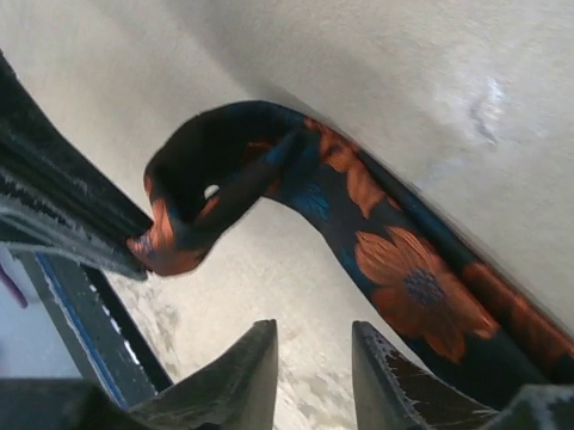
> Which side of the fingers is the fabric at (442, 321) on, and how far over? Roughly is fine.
From here, 4 centimetres right.
